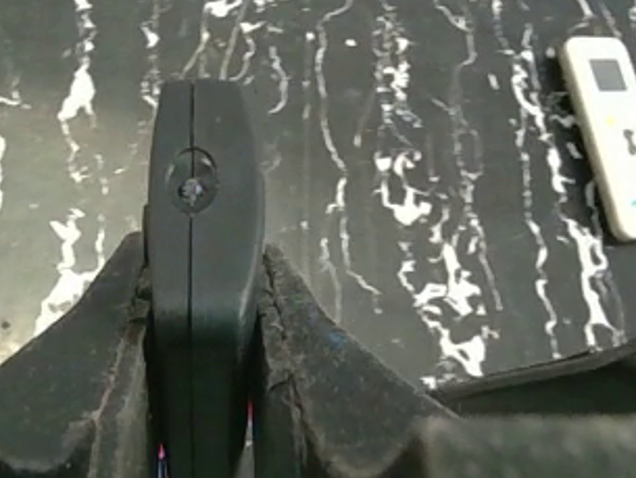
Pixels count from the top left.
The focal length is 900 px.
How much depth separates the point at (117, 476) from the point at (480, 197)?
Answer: roughly 46.3 centimeters
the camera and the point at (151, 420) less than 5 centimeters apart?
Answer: no
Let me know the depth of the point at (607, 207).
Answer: roughly 56.7 centimeters
